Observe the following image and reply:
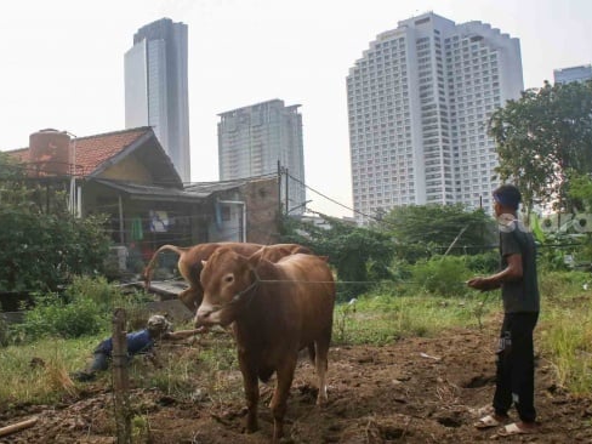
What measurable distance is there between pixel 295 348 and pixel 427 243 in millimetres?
22228

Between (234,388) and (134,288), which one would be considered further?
(134,288)

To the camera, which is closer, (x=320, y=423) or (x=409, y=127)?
(x=320, y=423)

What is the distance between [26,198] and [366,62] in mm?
24737

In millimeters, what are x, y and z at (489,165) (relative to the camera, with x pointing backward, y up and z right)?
(-35840, 3347, 11481)

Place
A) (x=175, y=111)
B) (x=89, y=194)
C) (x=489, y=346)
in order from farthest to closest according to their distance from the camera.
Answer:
1. (x=175, y=111)
2. (x=89, y=194)
3. (x=489, y=346)

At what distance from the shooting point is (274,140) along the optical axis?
102 ft

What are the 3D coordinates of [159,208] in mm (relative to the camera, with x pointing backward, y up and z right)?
(-20749, 479, -4679)

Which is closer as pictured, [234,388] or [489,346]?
[234,388]

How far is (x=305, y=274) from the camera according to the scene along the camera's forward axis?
5.45 metres

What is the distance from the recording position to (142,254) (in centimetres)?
1941

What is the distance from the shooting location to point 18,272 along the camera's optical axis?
44.0 feet

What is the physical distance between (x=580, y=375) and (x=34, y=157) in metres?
16.4

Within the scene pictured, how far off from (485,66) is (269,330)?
1332 inches

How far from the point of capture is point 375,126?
34.8m

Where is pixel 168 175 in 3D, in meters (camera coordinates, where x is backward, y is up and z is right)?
(-21.84, 1.69, -4.62)

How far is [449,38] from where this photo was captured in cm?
3547

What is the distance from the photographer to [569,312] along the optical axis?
9.95 m

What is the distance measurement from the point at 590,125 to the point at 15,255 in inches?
959

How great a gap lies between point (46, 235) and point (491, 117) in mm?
22123

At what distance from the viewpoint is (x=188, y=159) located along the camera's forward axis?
2787 cm

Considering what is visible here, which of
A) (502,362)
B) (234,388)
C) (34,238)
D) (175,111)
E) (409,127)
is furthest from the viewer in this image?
(409,127)

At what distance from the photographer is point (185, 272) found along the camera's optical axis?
695cm
